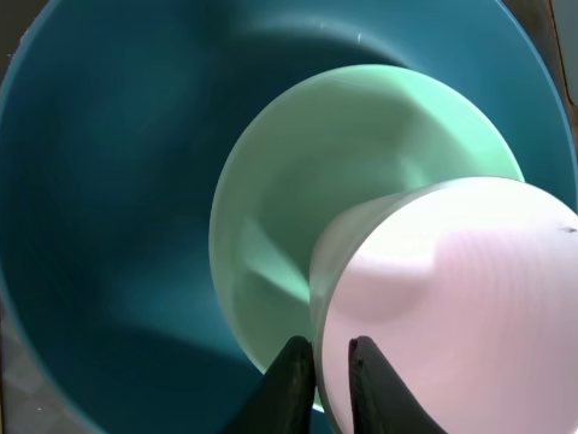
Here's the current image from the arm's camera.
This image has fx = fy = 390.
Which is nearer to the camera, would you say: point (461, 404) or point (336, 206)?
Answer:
Point (461, 404).
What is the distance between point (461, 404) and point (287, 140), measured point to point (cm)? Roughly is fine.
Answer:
11 centimeters.
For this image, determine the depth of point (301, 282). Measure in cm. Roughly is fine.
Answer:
16 centimeters.
